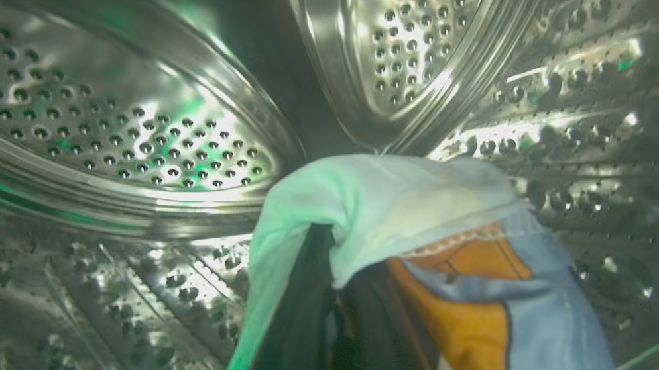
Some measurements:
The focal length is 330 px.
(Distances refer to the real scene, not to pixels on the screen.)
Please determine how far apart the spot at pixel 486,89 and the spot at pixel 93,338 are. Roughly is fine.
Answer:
About 33 cm.
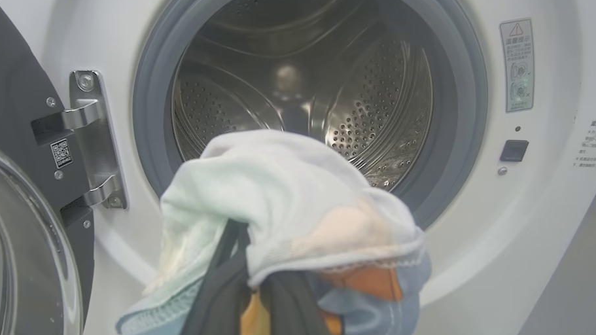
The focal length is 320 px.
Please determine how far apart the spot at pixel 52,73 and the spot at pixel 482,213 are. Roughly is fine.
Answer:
About 43 cm.
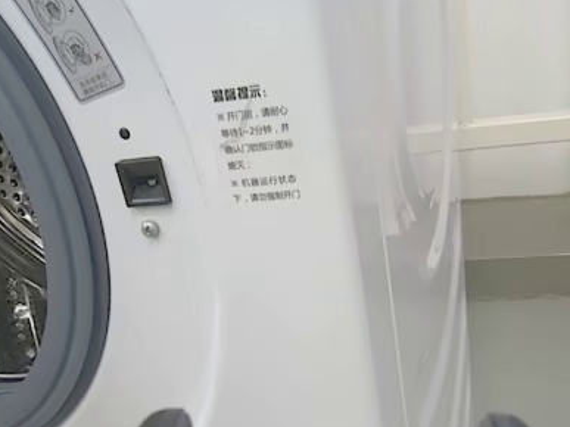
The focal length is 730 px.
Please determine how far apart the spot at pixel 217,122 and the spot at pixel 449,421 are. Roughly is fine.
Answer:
About 36 cm.
